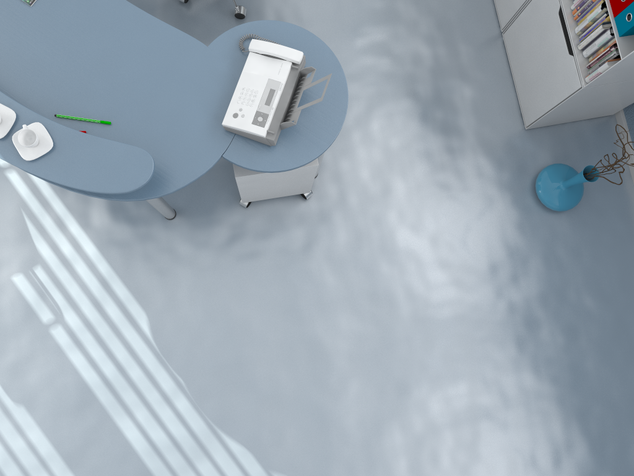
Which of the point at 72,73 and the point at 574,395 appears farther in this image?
the point at 574,395

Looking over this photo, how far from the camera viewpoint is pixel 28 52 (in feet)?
6.89

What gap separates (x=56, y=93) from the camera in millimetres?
2087

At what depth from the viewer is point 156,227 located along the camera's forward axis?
280 centimetres

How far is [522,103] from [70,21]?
7.43ft

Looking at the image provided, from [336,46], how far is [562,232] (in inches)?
62.6

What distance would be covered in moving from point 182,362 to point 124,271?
54 cm

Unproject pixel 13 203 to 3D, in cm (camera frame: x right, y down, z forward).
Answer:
(-153, -17, 276)

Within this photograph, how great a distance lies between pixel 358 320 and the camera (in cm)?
282

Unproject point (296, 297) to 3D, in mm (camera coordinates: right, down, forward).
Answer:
(-103, 303, 2814)

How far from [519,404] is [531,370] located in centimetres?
19

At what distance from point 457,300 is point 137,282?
1647 mm

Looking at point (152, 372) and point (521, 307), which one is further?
point (521, 307)

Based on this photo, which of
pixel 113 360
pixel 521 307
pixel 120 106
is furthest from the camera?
pixel 521 307

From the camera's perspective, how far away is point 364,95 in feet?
9.80

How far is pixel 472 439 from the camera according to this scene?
2789mm

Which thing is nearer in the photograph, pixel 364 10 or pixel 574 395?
pixel 574 395

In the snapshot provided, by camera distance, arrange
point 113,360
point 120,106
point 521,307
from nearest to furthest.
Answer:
point 120,106 < point 113,360 < point 521,307

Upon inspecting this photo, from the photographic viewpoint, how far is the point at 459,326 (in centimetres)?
286

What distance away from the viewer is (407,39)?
3.05 meters

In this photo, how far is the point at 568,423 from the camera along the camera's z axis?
2.84m

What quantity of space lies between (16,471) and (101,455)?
1.30 ft

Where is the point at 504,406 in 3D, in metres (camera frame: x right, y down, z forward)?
(0.97, 0.86, 2.82)
